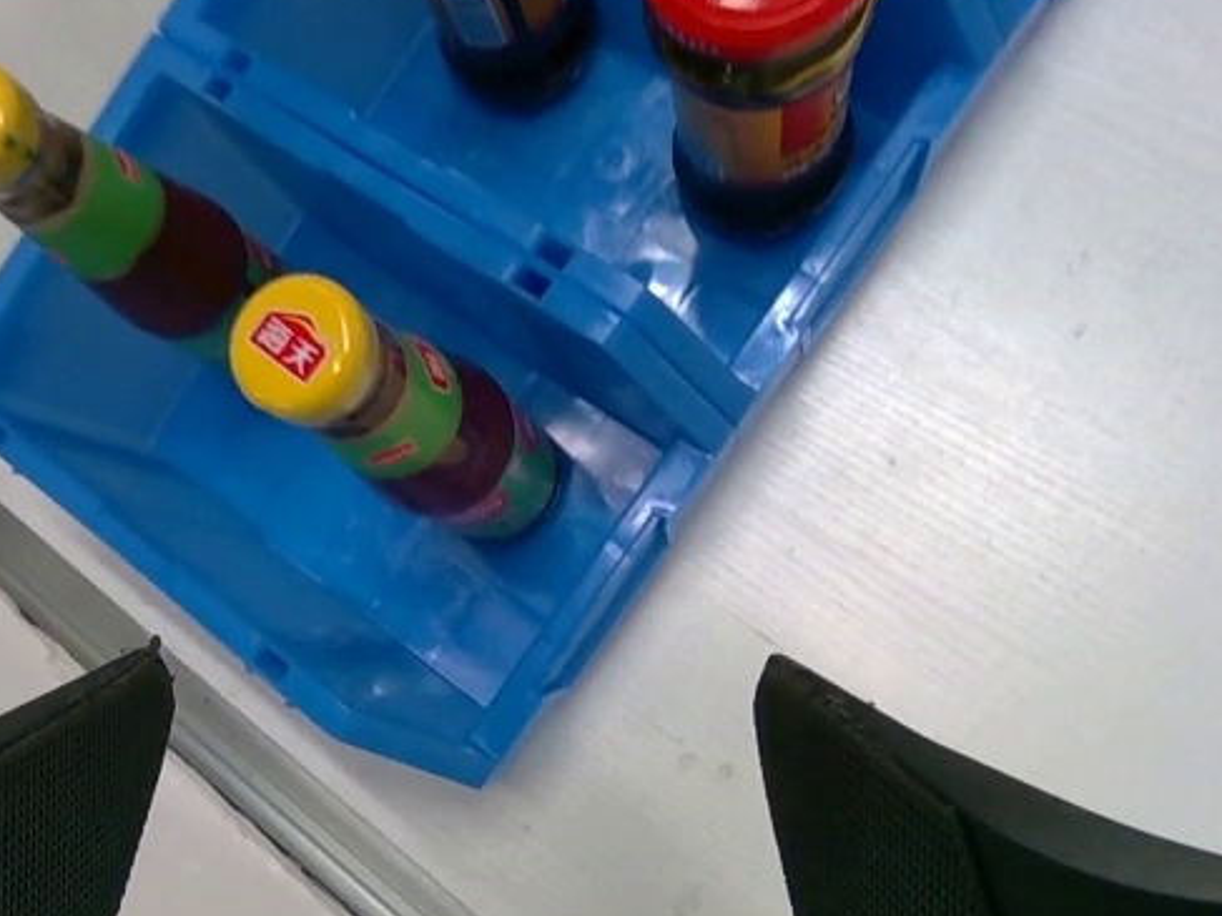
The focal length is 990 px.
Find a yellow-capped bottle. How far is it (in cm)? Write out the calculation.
Location: (146, 242)
Edges: (53, 251), (119, 148)
Span in pixels = √((119 − 53)² + (251 − 148)²) = 122 px
Actual span ≈ 3.7 cm
Depth = focal length × actual span / span in pixels = 990 × 3.7 / 122 = 30.0 cm
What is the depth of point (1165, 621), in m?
0.339
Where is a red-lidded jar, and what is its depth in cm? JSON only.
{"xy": [761, 23], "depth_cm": 25.6}
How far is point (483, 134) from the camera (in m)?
0.423
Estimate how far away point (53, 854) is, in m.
0.111
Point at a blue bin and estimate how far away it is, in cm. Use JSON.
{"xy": [319, 28], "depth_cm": 38.4}
